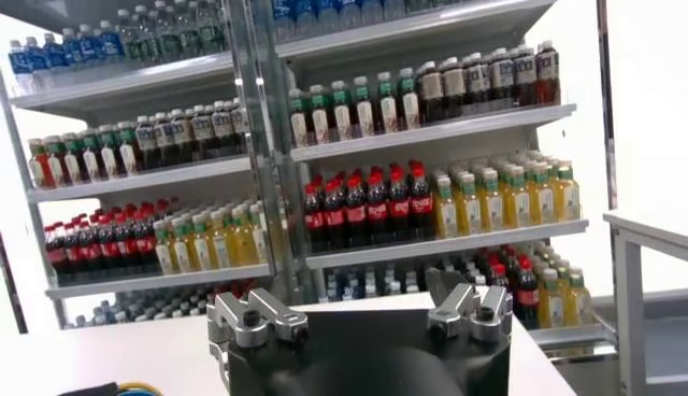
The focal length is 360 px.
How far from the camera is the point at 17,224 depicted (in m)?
2.033

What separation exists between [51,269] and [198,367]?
6.928 feet

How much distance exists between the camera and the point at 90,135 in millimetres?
1264

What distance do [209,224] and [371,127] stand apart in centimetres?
65.6

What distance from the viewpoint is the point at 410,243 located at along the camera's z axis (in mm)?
1142

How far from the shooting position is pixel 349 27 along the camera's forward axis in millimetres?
1176

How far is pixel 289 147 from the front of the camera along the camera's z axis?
3.849 ft

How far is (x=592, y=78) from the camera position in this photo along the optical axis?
135.9 cm

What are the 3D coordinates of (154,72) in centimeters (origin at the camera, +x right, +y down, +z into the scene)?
(-65.7, -43.8, 119.8)

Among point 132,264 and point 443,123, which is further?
point 132,264

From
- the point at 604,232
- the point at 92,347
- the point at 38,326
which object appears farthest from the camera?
the point at 38,326

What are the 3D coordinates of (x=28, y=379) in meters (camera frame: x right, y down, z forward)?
(-0.490, 0.270, 0.544)

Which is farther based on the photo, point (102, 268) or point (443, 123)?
point (102, 268)

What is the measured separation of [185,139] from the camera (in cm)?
122.9

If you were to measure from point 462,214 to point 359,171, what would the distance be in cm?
42.8

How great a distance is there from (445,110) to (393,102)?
16.6 centimetres

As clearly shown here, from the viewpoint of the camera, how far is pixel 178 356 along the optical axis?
1.763 feet

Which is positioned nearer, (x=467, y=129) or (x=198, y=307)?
(x=467, y=129)

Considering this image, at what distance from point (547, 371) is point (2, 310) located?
9.515ft

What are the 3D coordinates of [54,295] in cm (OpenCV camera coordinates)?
(-108.2, 34.2, 130.0)

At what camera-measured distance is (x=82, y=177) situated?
1.288 meters

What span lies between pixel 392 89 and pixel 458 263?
660mm

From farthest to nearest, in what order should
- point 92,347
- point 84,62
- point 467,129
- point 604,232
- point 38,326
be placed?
point 38,326, point 604,232, point 84,62, point 467,129, point 92,347
